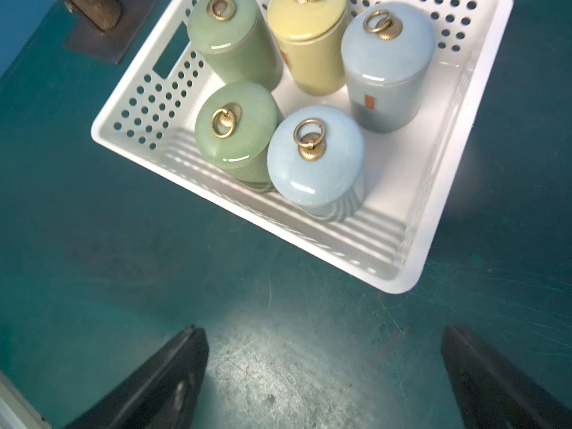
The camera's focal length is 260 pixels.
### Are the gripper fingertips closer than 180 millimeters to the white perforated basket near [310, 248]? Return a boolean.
true

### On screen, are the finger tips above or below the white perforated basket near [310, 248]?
below

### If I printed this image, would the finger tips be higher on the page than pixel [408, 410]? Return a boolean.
true

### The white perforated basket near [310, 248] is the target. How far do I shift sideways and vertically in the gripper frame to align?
7 millimeters to the left, 25 millimeters down

